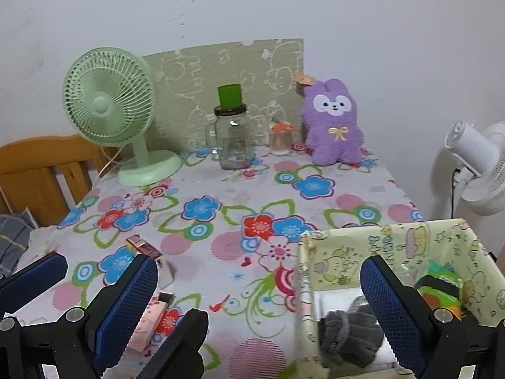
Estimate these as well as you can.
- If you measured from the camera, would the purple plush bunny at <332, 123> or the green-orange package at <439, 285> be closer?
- the green-orange package
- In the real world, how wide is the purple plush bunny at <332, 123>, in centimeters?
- 12.2 cm
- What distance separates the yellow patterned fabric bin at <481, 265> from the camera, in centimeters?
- 19.0 cm
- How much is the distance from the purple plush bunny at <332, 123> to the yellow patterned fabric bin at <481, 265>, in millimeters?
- 446 mm
